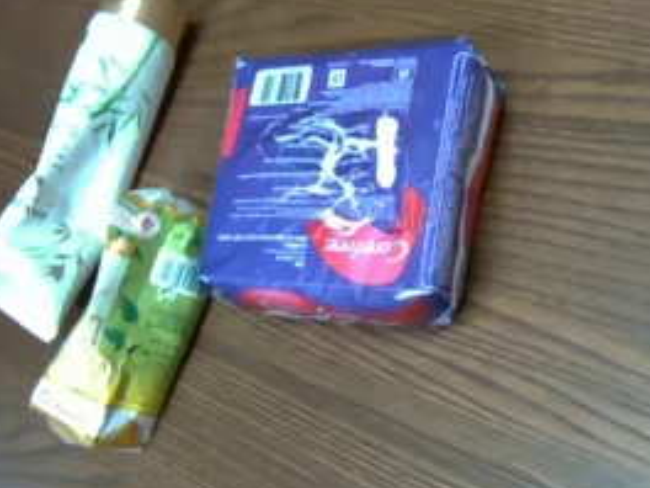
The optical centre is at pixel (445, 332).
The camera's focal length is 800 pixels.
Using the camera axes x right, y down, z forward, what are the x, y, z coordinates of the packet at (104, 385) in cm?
[-17.2, 2.8, 40.3]
